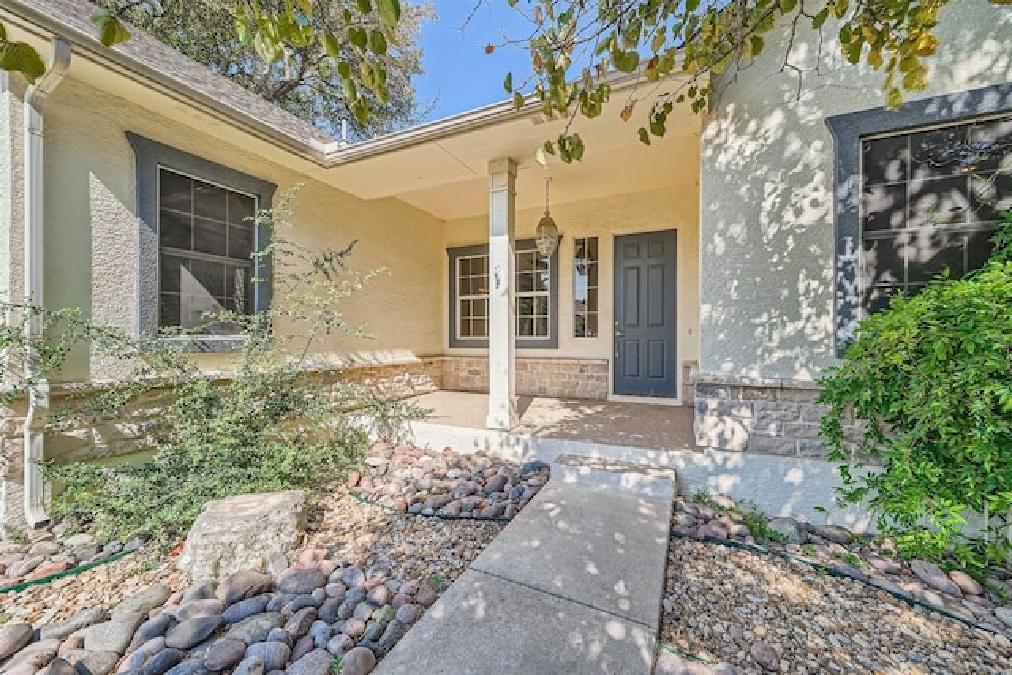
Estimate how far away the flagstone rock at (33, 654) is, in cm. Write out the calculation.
Edge pixels: (1, 674), (56, 639)
Actual span ~ 27.8 cm
Span in pixels = sqrt((56 - 1)**2 + (674 - 639)**2) = 65 px
Focal length ~ 430 px
Depth = focal length * actual span / span in pixels = 430 * 27.8 / 65 = 183.9 cm
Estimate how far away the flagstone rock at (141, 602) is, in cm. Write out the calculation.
Edge pixels: (112, 616), (169, 586)
Actual span ~ 32.5 cm
Span in pixels = sqrt((169 - 112)**2 + (616 - 586)**2) = 64 px
Depth = focal length * actual span / span in pixels = 430 * 32.5 / 64 = 218.4 cm
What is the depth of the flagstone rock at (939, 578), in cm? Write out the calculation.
Edge pixels: (909, 562), (961, 593)
Actual span ~ 33.1 cm
Span in pixels = sqrt((961 - 909)**2 + (593 - 562)**2) = 61 px
Depth = focal length * actual span / span in pixels = 430 * 33.1 / 61 = 233.3 cm
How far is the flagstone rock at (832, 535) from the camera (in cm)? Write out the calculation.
Edge pixels: (810, 526), (854, 539)
Actual span ~ 29.7 cm
Span in pixels = sqrt((854 - 810)**2 + (539 - 526)**2) = 46 px
Depth = focal length * actual span / span in pixels = 430 * 29.7 / 46 = 277.6 cm
